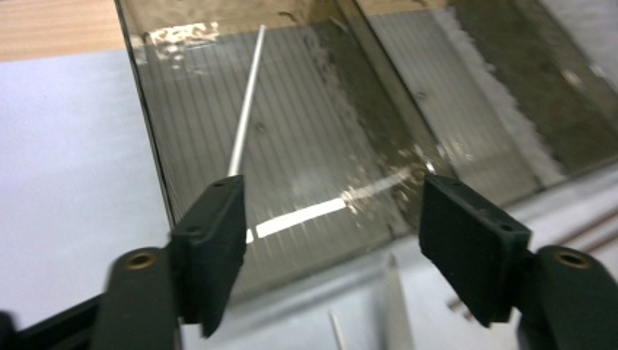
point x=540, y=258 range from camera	6.2 cm
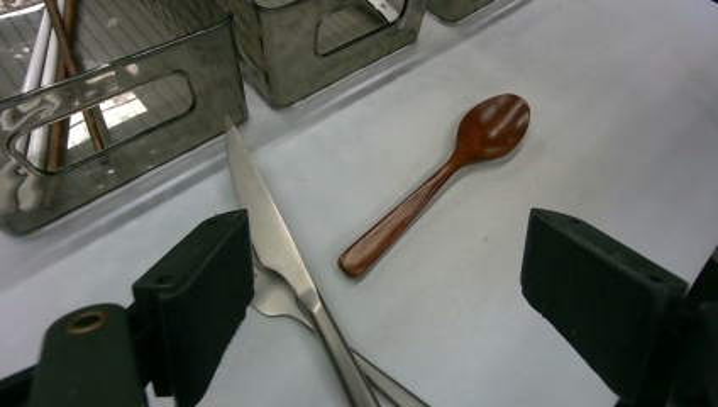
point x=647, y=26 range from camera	36.9 cm
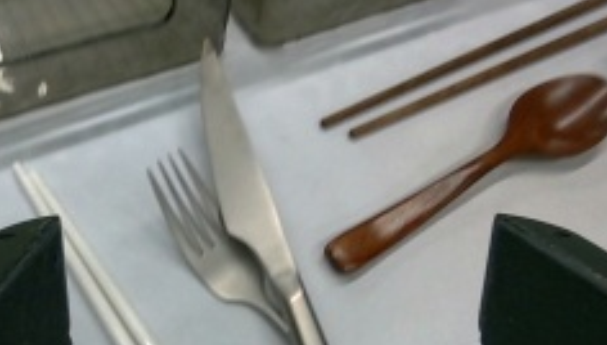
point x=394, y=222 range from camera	24.0 cm
